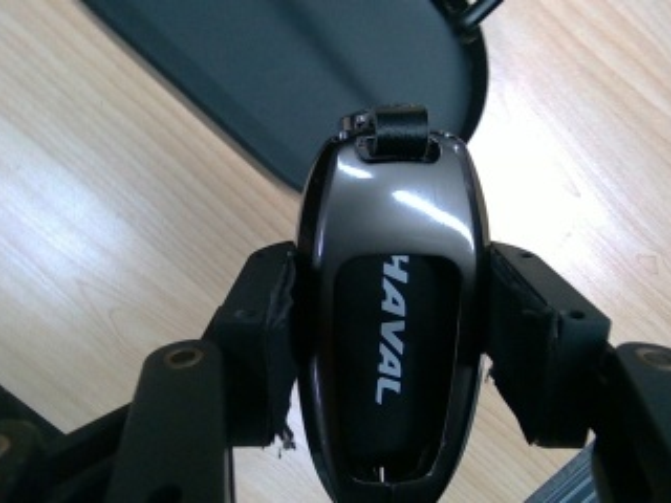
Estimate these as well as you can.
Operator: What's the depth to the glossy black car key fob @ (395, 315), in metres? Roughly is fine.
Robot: 0.09 m
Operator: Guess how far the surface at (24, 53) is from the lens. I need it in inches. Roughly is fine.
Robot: 12 in
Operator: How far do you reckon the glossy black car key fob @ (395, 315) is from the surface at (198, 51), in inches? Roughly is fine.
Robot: 11 in
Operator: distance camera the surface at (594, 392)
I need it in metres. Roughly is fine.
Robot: 0.07 m
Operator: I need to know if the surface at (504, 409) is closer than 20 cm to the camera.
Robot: no
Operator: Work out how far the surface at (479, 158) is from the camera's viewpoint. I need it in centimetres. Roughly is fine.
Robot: 30 cm
